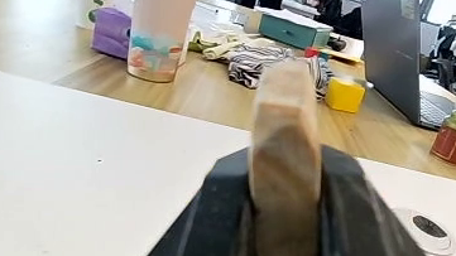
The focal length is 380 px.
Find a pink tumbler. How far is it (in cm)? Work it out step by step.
Position in the image: (168, 1)
Opposite edges: (133, 2), (193, 8)
Size in pixels = sqrt((193 - 133)^2 + (8 - 2)^2) = 60 px
Actual size ≈ 7.3 cm
Depth = focal length * actual size / size in pixels = 380 * 7.3 / 60 = 46.2 cm
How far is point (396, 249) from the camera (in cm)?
5.9
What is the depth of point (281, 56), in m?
0.664
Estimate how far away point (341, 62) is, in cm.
100.5
